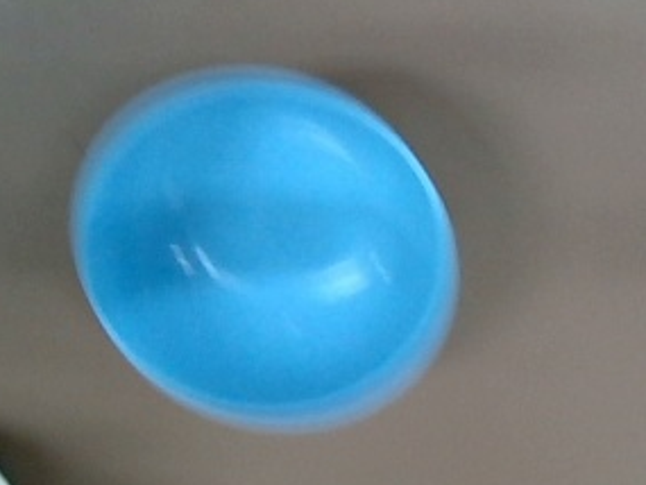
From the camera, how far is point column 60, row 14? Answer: roughly 35 centimeters
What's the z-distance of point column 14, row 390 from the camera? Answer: roughly 42 centimeters
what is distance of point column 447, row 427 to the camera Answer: roughly 40 centimeters
